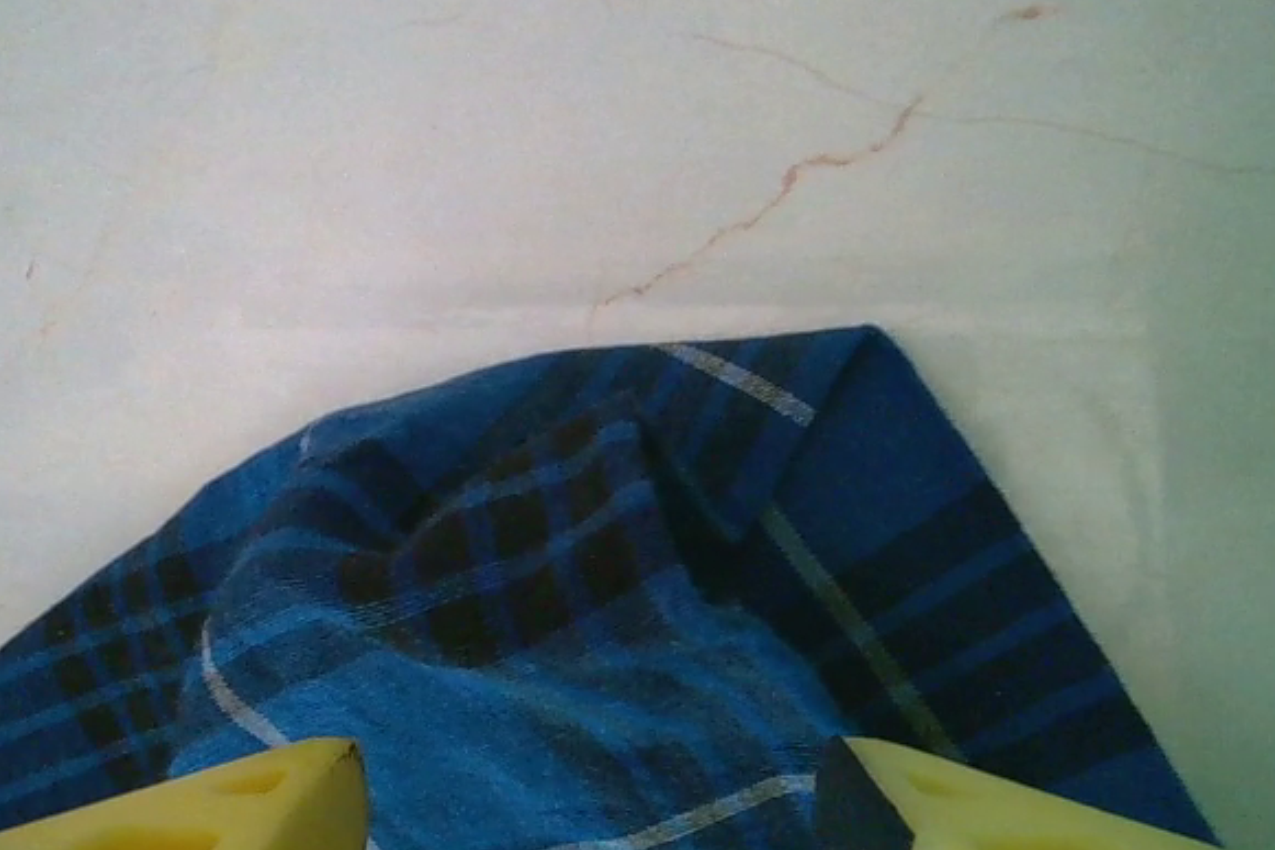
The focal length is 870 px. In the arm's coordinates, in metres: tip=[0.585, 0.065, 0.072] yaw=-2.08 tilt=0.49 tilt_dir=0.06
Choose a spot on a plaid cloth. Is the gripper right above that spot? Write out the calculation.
Plaid cloth: pixel (591, 591)
Spot straight below the gripper: (638, 721)
Gap right in the image ≈ -0.008 m
Gap up in the image ≈ 0.016 m
Image right, in the arm's axes = (cos(yaw), sin(yaw)) = (cos(-2.08), sin(-2.08)) = (-0.487, -0.873)
Image up, in the arm's axes = (-sin(yaw), cos(yaw)) = (0.873, -0.487)
Move = gap right × image right + gap up × image up = -0.008 × (-0.487, -0.873) + 0.016 × (0.873, -0.487) = (0.018, -0.001) m
New position = tip + move = (0.585, 0.065) + (0.018, -0.001) = (0.603, 0.064) m
Distance to move = √(0.018² + (-0.001)²) = 0.018 m
Lined up (within 0.02 m)? 0.018 < 0.02, so yes
